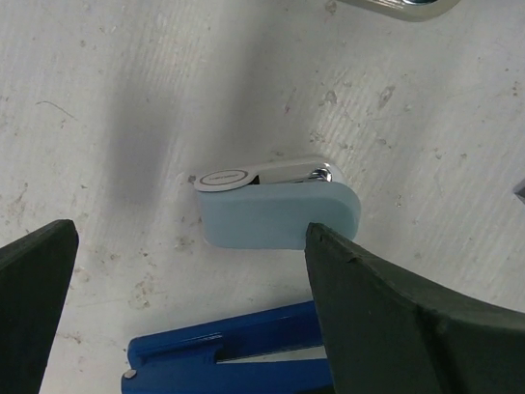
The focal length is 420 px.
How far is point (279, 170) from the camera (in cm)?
18.5
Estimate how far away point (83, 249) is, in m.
0.208
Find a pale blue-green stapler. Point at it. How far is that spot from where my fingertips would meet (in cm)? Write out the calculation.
Where the fingertips would meet: pixel (189, 230), depth ≈ 14.9 cm
Pale blue-green stapler: pixel (262, 201), depth ≈ 15.4 cm
Forward = object depth − fingertip depth = 15.4 − 14.9 = 0.5 cm
Right of the fingertips ≈ 2.6 cm
Down from the fingertips ≈ -1.0 cm
Total distance = √(forward² + right² + down²) = √(0.5² + 2.6² + (-1.0)²) = 2.8 cm
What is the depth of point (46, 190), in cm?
20.0
